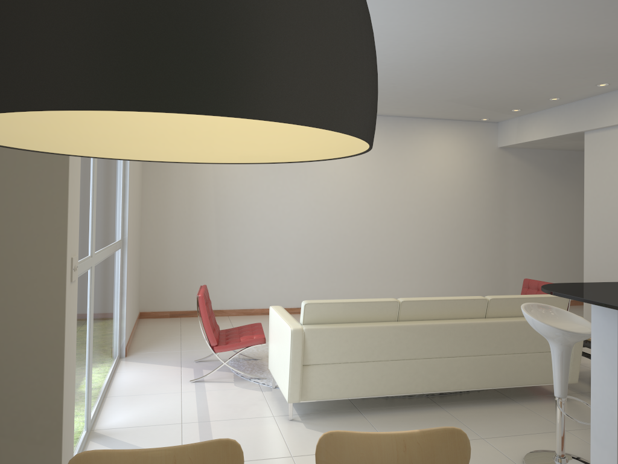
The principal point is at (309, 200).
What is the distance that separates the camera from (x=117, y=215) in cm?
540

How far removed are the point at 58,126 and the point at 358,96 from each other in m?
0.59

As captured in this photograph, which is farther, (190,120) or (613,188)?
(613,188)

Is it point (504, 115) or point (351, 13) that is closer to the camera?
point (351, 13)

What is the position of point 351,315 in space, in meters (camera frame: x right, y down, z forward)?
(0.33, 0.89, 4.15)

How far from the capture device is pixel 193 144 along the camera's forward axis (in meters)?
1.09

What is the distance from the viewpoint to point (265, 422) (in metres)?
4.06

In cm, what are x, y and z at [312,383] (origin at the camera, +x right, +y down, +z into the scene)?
(3, 140, 408)

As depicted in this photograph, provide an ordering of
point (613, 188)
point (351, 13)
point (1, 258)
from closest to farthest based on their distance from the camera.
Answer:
1. point (351, 13)
2. point (1, 258)
3. point (613, 188)

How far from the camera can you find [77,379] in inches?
132

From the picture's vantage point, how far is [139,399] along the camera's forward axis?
14.8 feet

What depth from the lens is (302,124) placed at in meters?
0.58

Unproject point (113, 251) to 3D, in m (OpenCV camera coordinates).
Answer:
(-1.83, 0.47, 5.00)

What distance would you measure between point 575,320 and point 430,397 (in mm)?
1625

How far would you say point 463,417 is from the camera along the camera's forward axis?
4.22 metres

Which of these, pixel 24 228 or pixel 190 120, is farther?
pixel 24 228

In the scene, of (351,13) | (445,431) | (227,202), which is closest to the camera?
(351,13)

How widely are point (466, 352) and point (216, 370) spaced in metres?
2.27

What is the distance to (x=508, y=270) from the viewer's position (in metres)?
9.25

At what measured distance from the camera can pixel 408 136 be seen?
348 inches

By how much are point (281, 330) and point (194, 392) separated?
1.09 metres

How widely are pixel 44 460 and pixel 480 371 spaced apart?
337 cm

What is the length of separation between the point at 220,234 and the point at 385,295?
9.34 feet
